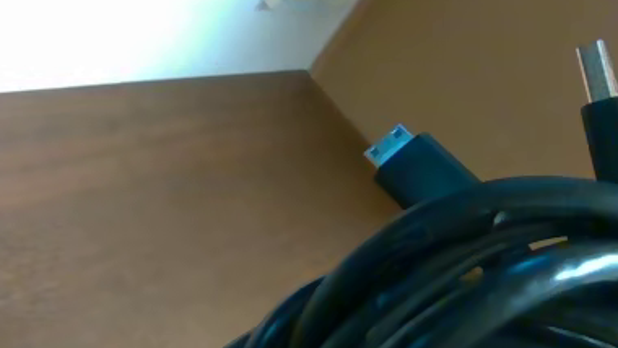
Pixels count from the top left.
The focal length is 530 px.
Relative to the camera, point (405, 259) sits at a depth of three inches.
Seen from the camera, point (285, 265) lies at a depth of twenty-five inches.
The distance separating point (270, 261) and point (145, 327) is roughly eight inches.
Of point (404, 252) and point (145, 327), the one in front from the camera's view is point (404, 252).
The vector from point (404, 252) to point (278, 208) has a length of twenty-five inches.
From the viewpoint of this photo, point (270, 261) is twenty-five inches away.
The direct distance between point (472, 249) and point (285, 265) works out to twenty-three inches.
